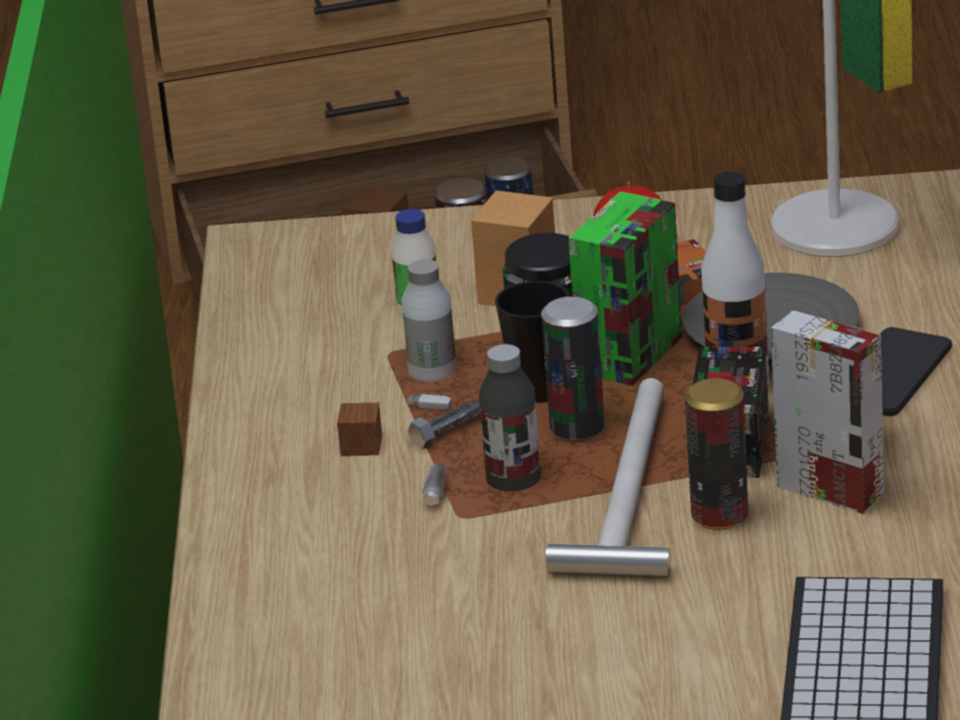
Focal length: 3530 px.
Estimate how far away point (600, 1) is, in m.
5.778
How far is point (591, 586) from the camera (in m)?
3.165
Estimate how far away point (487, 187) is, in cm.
497.3
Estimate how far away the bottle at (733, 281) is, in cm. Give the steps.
Real span ~ 5.9 cm
Endpoints: (702, 283), (764, 280)
Span in the image = sqrt((764 - 702)**2 + (283 - 280)**2) = 62 px
Depth = focal length * real span / span in the image = 3530 * 5.9 / 62 = 335.9 cm
